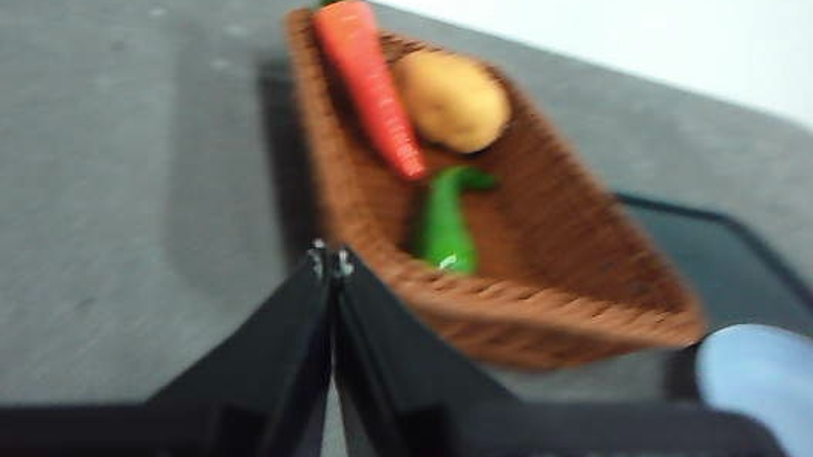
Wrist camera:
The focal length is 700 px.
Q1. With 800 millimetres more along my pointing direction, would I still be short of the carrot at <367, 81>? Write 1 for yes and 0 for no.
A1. 0

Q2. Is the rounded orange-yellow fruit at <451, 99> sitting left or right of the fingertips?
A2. Right

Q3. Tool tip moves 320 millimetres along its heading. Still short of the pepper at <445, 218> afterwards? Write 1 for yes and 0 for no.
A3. 0

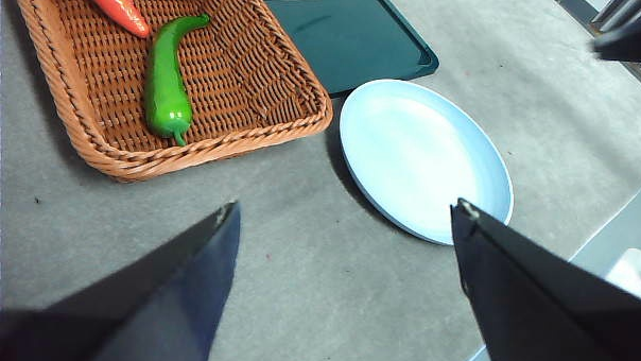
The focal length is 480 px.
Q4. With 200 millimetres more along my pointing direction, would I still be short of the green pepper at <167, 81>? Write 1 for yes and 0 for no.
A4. 1

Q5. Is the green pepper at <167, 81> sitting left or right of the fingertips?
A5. Left

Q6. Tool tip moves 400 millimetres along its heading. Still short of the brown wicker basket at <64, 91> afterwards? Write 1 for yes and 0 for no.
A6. 0

